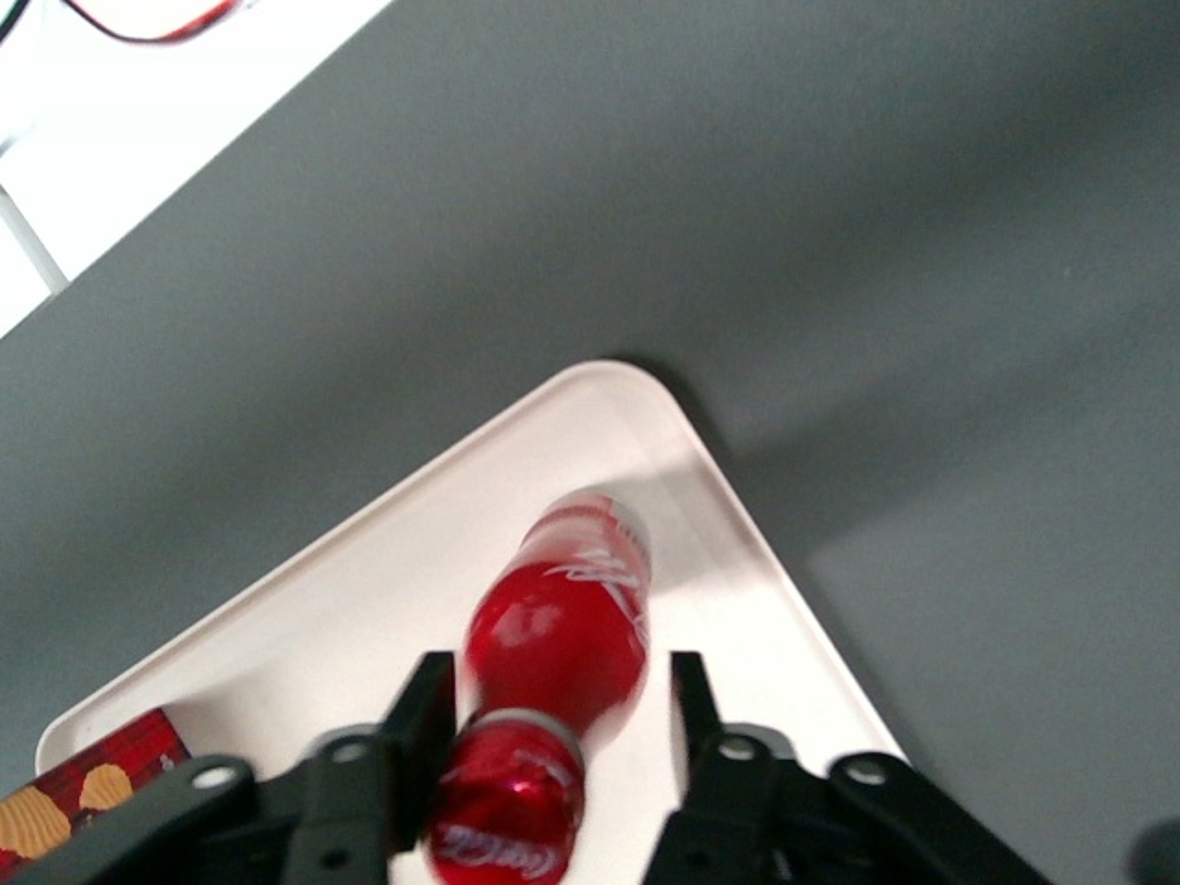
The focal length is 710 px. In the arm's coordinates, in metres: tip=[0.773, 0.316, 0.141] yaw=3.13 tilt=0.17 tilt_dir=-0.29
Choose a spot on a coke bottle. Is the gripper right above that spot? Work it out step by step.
Coke bottle: at (555, 649)
Going straight down, the gripper lands at: (553, 687)
Offset right in the image: about 0.000 m
Offset up in the image: about 0.008 m
Image right, in the arm's axes = (cos(yaw), sin(yaw)) = (cos(3.13), sin(3.13)) = (-1.000, 0.012)
Image up, in the arm's axes = (-sin(yaw), cos(yaw)) = (-0.012, -1.000)
Move = offset right * image right + offset up * image up = 0.000 * (-1.000, 0.012) + 0.008 * (-0.012, -1.000) = (0.000, -0.008) m
New position = tip + move = (0.773, 0.316) + (0.000, -0.008) = (0.773, 0.308) m
Distance to move = sqrt(0.000^2 + (-0.008)^2) = 0.008 m
Lined up (within 0.02 m)? 0.008 < 0.02, so yes
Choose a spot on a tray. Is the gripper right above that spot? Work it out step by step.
Tray: at (305, 655)
Going straight down, the gripper lands at: (553, 687)
Offset right in the image: about -0.151 m
Offset up in the image: about -0.056 m, after correcting for the viewing angle (in raw pixels, the point is above the landing spot)
Image right, in the arm's axes = (cos(yaw), sin(yaw)) = (cos(3.13), sin(3.13)) = (-1.000, 0.012)
Image up, in the arm's axes = (-sin(yaw), cos(yaw)) = (-0.012, -1.000)
Move = offset right * image right + offset up * image up = -0.151 * (-1.000, 0.012) + (-0.056) * (-0.012, -1.000) = (0.152, 0.054) m
New position = tip + move = (0.773, 0.316) + (0.152, 0.054) = (0.925, 0.370) m
Distance to move = sqrt(0.152^2 + 0.054^2) = 0.161 m
Lined up (within 0.02 m)? 0.161 >= 0.02, so no
